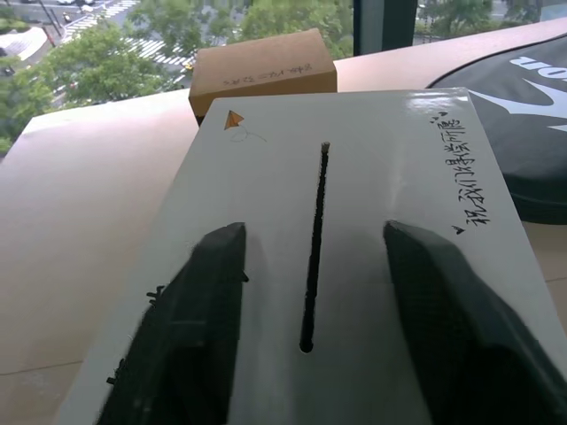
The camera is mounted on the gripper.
Of pixel (x=328, y=121) and pixel (x=370, y=322), which lies nearer to the camera?
pixel (x=370, y=322)
How far back from the lens is pixel (x=237, y=205) in cm?
around 12.6 cm
What's the depth to pixel (x=520, y=303) in cm?
around 8.4 cm
Need to know if pixel (x=503, y=277) is further from the camera than pixel (x=192, y=161). Return a boolean.
false
Please report the distance between the lens and pixel (x=102, y=376). (Unit: cm)
around 8.5 cm
